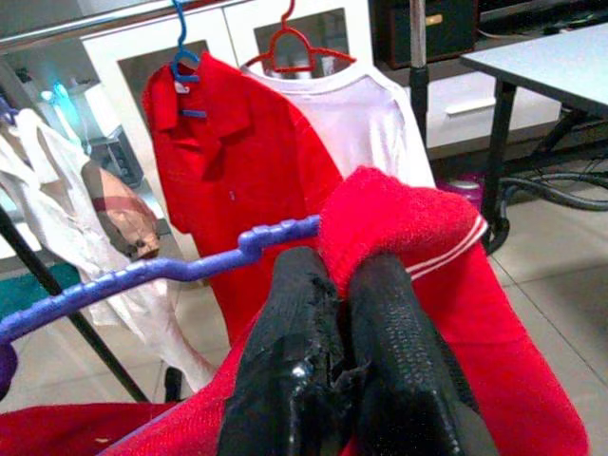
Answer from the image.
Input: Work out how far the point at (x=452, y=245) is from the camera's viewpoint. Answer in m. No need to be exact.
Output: Approximately 0.10 m.
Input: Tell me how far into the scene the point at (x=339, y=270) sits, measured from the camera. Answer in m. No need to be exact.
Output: The camera is 0.08 m from the point at (x=339, y=270).
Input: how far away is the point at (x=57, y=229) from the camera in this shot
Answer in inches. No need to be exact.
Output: The point at (x=57, y=229) sits about 25 in away.
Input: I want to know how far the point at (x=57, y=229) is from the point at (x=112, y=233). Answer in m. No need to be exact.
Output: roughly 0.23 m
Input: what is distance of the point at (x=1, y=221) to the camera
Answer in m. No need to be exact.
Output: The camera is 0.61 m from the point at (x=1, y=221).
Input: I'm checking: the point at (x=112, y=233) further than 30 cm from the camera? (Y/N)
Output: Y
